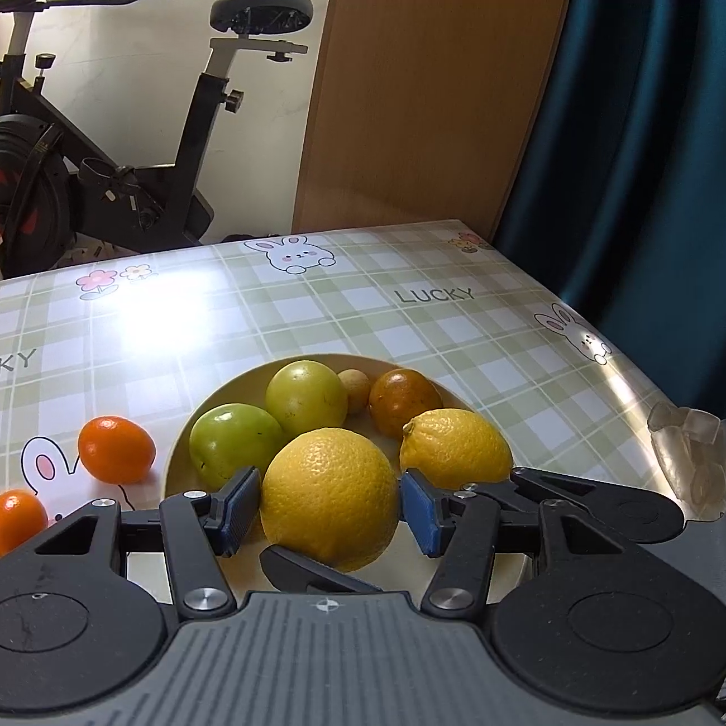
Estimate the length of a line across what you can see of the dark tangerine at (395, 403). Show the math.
True size ≈ 4.1 cm
Endpoints: (373, 421), (427, 379)
Size in the image = √((427 − 373)² + (421 − 379)²) = 68 px
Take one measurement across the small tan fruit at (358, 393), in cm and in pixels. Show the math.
True size ≈ 2.7 cm
Endpoints: (351, 368), (363, 410)
Size in the image = √((363 − 351)² + (410 − 368)²) = 44 px
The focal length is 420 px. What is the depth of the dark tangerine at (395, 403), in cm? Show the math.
Distance from the camera = focal length × true size / size in the image = 420 × 4.1 / 68 = 25.3 cm
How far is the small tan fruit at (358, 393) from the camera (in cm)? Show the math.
Distance from the camera = focal length × true size / size in the image = 420 × 2.7 / 44 = 25.8 cm
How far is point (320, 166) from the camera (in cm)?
54.6
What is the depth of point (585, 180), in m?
0.446
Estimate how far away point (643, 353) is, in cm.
40.1
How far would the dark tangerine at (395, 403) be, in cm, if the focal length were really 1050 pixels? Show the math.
Distance from the camera = focal length × true size / size in the image = 1050 × 4.1 / 68 = 63.3 cm
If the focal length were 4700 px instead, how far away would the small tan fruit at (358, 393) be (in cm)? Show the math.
Distance from the camera = focal length × true size / size in the image = 4700 × 2.7 / 44 = 288.4 cm
